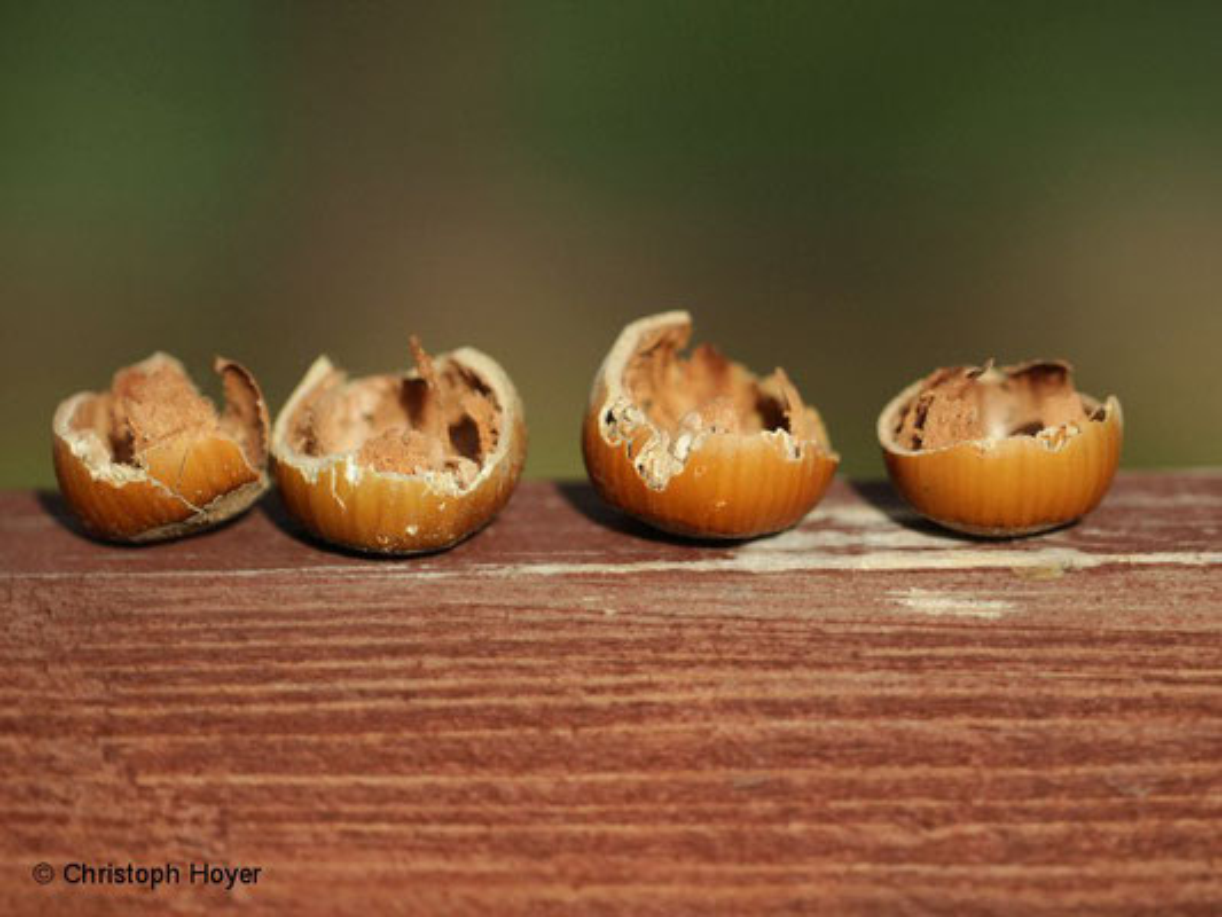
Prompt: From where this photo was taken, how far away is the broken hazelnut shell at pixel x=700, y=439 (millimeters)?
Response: 128 millimeters.

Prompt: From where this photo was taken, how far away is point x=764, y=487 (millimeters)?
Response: 129 millimeters.

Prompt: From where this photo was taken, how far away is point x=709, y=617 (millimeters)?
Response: 118 millimeters.

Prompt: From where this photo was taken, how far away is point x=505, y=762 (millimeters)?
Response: 115 millimeters.

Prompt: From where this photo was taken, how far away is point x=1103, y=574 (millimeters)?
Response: 124 millimeters.

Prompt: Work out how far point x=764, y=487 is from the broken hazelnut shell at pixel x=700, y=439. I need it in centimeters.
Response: 0.5 centimeters.

